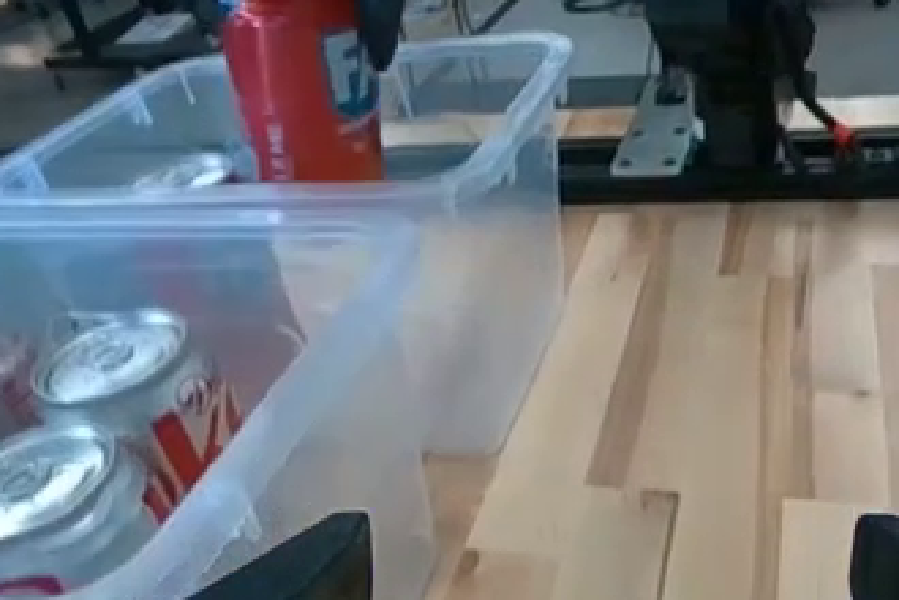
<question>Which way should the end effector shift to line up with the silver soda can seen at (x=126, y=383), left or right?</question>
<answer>Left.</answer>
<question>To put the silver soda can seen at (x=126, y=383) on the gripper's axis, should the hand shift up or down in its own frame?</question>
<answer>Down.</answer>
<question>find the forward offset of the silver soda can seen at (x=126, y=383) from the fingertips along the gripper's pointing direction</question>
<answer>17.9cm.</answer>
